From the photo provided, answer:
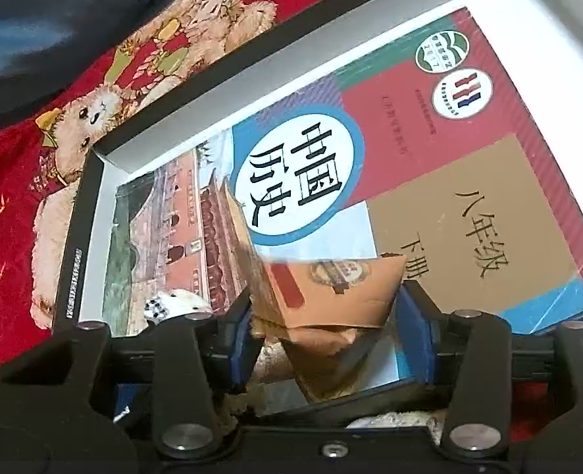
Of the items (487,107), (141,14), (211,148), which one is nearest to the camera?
(487,107)

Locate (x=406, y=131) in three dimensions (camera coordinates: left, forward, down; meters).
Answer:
(-0.055, 0.224, -0.049)

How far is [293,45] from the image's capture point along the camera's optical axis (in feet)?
0.906

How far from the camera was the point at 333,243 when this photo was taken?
220 millimetres

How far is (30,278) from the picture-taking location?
0.367 metres

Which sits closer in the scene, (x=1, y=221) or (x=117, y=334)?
(x=117, y=334)

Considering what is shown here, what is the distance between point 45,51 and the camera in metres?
0.513

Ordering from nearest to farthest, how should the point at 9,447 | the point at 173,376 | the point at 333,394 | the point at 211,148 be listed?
the point at 9,447 → the point at 173,376 → the point at 333,394 → the point at 211,148

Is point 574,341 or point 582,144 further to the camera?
point 582,144

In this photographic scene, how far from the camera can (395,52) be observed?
250mm

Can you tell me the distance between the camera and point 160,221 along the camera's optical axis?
0.985 feet

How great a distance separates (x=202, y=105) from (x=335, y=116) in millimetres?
99

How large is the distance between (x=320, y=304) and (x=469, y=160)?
0.356 ft

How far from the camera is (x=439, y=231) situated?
0.628 ft

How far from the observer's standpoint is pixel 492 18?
225 millimetres

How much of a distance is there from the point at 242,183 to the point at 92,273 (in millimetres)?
119

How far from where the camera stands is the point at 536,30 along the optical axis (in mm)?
207

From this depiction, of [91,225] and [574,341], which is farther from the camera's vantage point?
[91,225]

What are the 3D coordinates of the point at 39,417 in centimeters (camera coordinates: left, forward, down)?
(3.6, 6.0, 2.7)

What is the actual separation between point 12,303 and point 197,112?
0.754 feet

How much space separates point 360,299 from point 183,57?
0.356 m

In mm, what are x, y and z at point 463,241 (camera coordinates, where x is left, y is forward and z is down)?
(-66, 183, 3)

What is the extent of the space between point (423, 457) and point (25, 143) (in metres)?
0.575
